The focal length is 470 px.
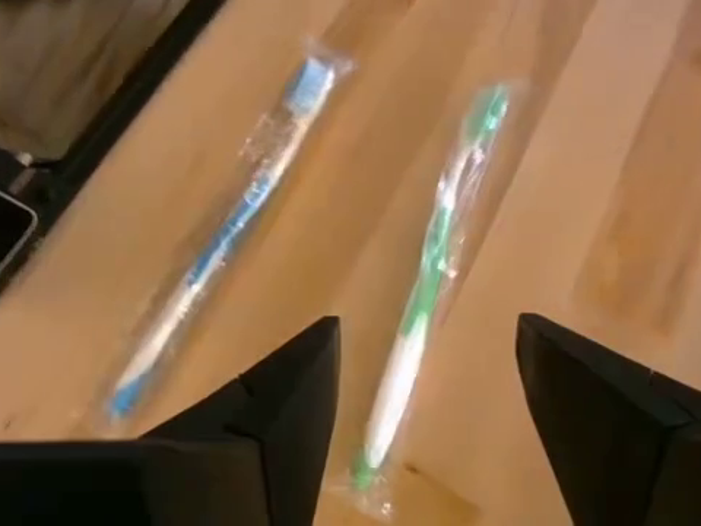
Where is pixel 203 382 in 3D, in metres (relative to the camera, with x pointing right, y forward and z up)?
(-0.060, 0.204, -0.049)

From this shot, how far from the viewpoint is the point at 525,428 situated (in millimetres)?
180

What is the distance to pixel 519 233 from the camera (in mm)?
205

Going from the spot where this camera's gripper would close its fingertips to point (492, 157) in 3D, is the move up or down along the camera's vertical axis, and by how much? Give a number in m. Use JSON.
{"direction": "up", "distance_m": 0.067}

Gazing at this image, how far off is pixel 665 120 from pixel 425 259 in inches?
5.31

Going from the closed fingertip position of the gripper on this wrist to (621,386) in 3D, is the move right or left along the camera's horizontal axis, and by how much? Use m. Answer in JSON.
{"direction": "right", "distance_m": 0.021}

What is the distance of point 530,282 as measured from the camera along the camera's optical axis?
0.648 ft

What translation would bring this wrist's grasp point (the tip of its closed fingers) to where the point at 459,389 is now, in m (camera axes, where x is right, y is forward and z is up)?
(0.023, 0.080, -0.033)

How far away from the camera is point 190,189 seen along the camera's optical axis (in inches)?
9.22

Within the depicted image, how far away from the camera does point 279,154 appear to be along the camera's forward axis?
232mm

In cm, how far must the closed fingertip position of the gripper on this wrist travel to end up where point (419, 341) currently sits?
8.9

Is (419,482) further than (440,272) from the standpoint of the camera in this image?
No

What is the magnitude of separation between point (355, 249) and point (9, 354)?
0.16 metres

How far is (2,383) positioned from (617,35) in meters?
0.33

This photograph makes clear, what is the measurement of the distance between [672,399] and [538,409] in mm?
33

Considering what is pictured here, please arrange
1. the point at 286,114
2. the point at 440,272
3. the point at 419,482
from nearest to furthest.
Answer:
the point at 419,482, the point at 440,272, the point at 286,114

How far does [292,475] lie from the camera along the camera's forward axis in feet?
0.23

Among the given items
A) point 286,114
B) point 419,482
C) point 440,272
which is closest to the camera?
point 419,482

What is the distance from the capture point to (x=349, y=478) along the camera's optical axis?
183 millimetres

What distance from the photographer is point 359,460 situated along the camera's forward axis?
0.18 meters

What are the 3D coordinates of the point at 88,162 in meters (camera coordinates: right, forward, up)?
(-0.129, 0.247, 0.050)

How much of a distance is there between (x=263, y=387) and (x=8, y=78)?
28.8 cm

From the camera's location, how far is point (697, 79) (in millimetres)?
217

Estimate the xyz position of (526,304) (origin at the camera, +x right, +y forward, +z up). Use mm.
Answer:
(74, 195, -18)

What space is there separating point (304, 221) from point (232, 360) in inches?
2.67

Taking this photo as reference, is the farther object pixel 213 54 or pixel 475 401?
pixel 213 54

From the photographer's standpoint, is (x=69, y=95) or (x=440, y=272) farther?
(x=69, y=95)
